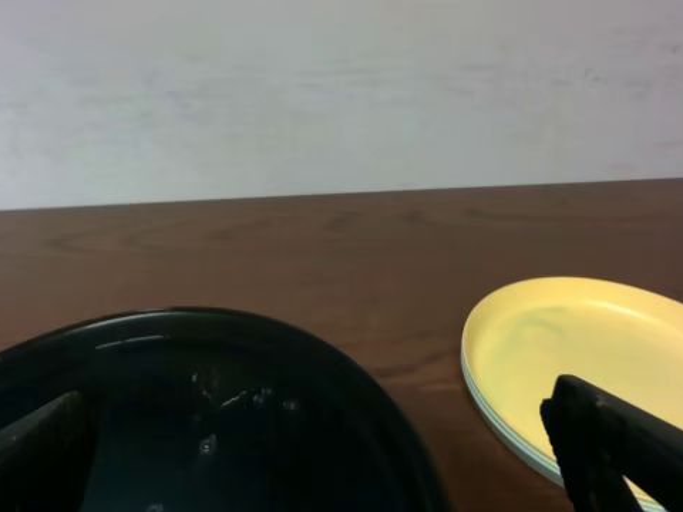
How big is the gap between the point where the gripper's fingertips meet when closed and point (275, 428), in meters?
0.207

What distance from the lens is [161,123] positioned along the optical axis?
0.559 meters

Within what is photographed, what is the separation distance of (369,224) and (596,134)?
12.83 inches

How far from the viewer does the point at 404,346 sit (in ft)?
1.190

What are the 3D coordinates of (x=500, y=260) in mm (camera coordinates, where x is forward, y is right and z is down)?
(471, 157, 5)

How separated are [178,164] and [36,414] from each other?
0.555 metres

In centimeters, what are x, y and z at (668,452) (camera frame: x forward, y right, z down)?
(6.8, 4.6, 2.8)

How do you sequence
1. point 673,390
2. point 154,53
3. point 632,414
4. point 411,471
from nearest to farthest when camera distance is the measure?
point 632,414
point 411,471
point 673,390
point 154,53

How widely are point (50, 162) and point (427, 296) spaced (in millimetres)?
507

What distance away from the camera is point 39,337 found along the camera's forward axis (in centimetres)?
33.9

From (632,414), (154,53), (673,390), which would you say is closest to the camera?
(632,414)

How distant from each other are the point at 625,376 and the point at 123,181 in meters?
0.581

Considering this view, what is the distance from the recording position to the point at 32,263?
474 mm

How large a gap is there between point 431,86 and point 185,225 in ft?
1.126

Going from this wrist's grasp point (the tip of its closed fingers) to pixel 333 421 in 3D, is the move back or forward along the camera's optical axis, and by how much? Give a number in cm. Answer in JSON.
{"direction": "forward", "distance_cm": 19.5}

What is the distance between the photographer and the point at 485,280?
440 millimetres

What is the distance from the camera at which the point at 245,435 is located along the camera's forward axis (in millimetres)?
282

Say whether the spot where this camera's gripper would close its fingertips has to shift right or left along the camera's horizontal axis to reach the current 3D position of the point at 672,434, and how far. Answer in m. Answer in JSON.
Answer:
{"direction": "right", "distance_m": 0.056}

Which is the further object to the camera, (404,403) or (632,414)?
(404,403)

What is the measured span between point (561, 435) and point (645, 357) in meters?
0.301

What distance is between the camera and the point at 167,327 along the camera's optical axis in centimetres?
36.0

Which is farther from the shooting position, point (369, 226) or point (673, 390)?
point (369, 226)

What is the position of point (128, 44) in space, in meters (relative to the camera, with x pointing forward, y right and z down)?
(0.511, -0.245, -0.243)

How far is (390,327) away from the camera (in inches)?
15.02

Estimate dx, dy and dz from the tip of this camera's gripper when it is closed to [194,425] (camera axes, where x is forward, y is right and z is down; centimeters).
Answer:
(19.4, -8.7, 7.4)

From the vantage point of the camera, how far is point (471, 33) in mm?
542
